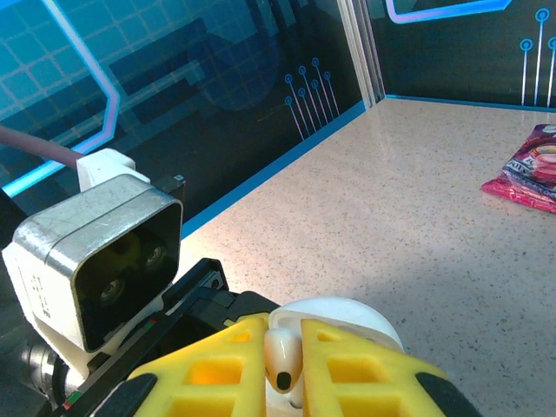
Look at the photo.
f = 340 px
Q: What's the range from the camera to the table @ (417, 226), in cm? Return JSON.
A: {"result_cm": 42.7}
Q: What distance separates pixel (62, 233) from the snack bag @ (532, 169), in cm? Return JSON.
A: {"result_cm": 46.6}
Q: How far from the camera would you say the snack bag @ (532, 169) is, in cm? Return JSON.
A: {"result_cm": 39.1}
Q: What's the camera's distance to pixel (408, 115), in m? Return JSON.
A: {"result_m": 0.656}
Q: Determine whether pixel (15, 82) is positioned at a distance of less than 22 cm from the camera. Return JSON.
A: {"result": false}
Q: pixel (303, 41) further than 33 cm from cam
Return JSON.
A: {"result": true}
